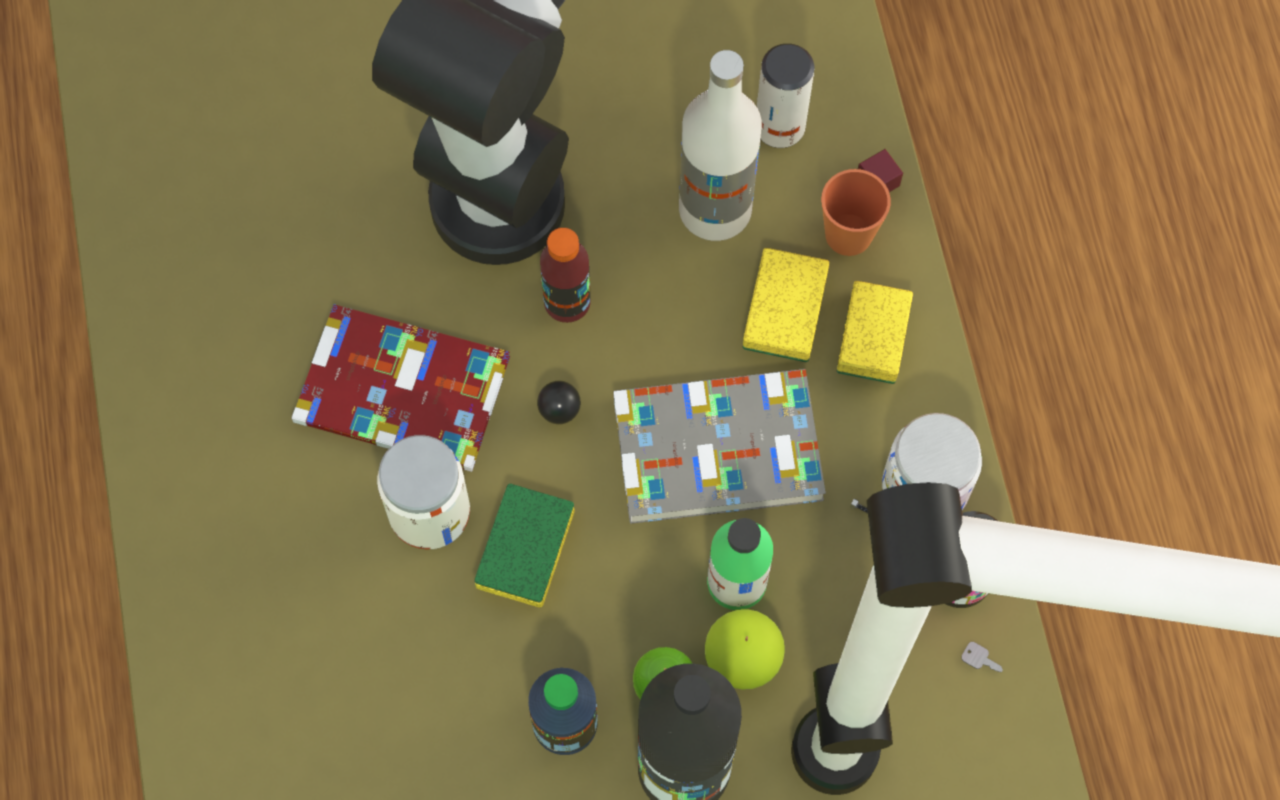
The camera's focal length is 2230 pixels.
- Determine the distance from the bottle seen at column 719, row 154 to the key seen at column 978, row 657.
- Around 1.8 ft.
- Say whether the ball seen at column 558, row 402 is located less than 10 ft from the camera that shot this.
- Yes.
- Could you tell me how far apart the ball seen at column 558, row 402 and point column 532, row 605 really are?
- Around 0.7 ft.
- What's the distance from my viewpoint to point column 798, row 268?
- Around 7.4 ft.
- Tell me the distance between point column 798, row 268 and point column 888, row 601.
- Around 2.7 ft.
- Does the bottle seen at column 719, row 154 fall at a range of less than 3.1 ft from the camera?
- No.
